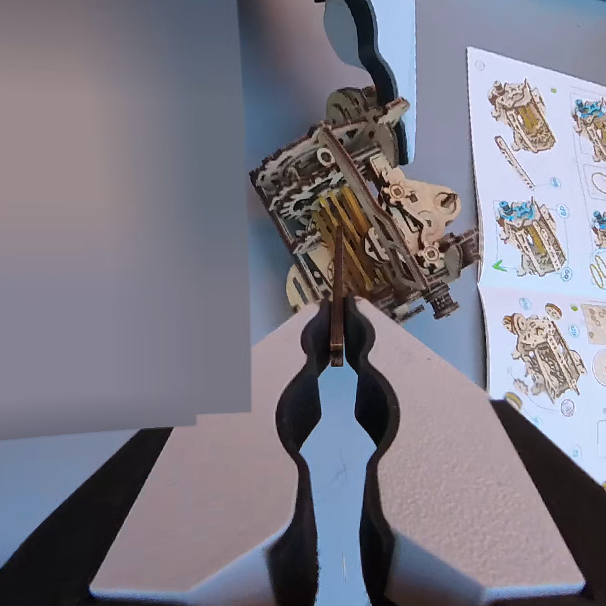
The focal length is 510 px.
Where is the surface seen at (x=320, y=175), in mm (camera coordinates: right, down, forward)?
(8, -50, 213)

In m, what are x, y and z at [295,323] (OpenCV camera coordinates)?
(-0.001, 0.006, 0.120)

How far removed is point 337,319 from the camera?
0.440 feet

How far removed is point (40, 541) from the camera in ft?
0.233

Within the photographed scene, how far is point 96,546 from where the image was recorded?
7.0 cm

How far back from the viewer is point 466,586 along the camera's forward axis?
0.196 feet

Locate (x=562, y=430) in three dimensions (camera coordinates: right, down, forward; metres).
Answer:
(0.149, 0.074, 0.274)

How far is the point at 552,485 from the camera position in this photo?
0.073m

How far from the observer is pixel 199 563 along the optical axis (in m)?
0.066

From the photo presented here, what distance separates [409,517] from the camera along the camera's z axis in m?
0.070

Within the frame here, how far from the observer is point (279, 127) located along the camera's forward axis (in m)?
0.276

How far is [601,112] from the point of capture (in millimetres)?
343
